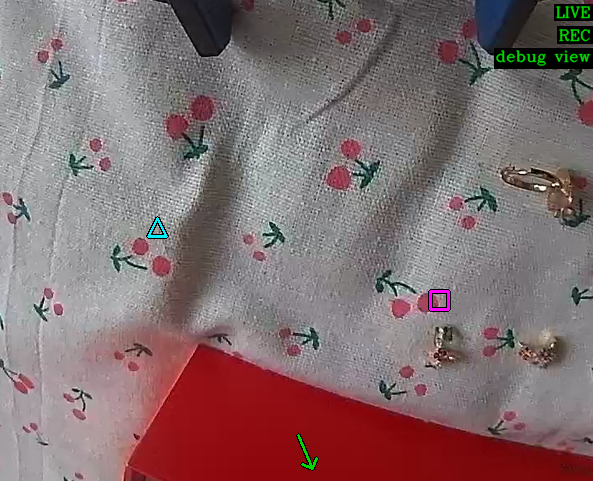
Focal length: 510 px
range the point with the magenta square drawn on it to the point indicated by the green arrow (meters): 0.06
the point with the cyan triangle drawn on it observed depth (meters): 0.14
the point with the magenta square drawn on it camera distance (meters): 0.14
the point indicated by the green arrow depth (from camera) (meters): 0.13
